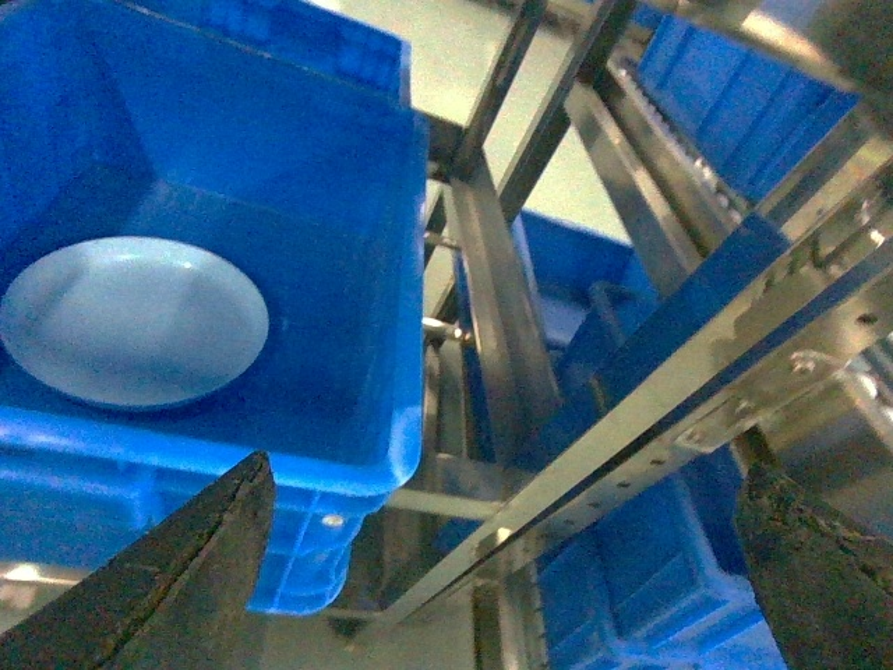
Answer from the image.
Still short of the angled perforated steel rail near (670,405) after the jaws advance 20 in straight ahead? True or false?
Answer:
false
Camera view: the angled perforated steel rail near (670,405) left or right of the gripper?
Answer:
right
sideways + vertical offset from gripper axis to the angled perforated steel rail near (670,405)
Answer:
right by 5.0 in / down by 5.6 in
